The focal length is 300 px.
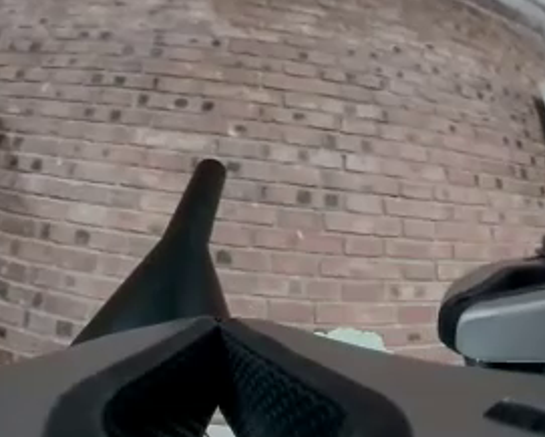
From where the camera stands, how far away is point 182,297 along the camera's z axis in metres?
0.205

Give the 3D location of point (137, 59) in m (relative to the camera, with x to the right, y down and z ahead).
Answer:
(-0.404, -0.487, 0.782)

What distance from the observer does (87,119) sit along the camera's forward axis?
2.354ft

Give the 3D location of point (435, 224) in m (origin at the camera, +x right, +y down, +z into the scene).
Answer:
(0.490, 0.028, 0.896)

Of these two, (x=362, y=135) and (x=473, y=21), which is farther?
(x=473, y=21)

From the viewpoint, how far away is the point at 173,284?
21.0cm

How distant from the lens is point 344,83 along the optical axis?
3.024ft

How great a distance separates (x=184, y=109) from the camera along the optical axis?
78.7 cm

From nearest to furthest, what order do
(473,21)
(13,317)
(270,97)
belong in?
(13,317), (270,97), (473,21)

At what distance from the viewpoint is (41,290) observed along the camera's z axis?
62.4cm

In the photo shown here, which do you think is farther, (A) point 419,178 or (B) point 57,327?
(A) point 419,178

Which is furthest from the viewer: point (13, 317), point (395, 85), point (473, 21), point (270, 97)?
point (473, 21)

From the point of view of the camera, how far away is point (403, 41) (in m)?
1.027

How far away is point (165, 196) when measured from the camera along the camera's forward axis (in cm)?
73.5

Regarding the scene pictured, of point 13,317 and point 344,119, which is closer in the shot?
point 13,317

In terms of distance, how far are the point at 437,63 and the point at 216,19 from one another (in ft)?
2.808

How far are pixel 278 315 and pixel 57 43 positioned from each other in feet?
3.547

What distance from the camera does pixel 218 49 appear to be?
33.41 inches

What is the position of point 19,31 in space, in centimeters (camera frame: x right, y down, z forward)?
(-88.0, -64.8, 70.3)

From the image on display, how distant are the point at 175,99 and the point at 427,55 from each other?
96.7cm

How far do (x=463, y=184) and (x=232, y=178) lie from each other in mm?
755

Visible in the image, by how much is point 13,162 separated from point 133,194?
0.385 m

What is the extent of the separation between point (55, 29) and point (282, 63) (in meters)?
0.803
